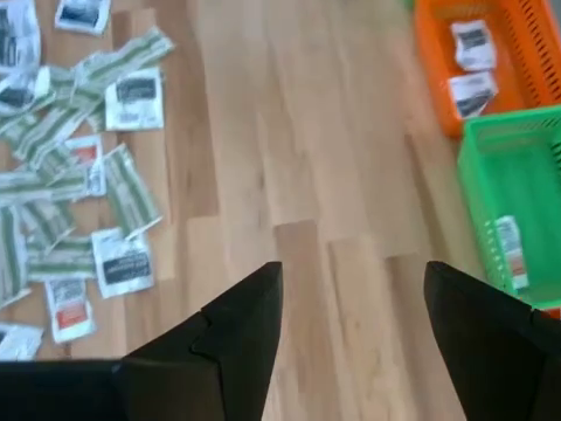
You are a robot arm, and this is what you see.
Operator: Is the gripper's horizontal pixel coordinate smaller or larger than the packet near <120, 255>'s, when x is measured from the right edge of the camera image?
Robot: smaller
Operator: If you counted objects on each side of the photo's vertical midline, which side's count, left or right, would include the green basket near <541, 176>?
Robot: right
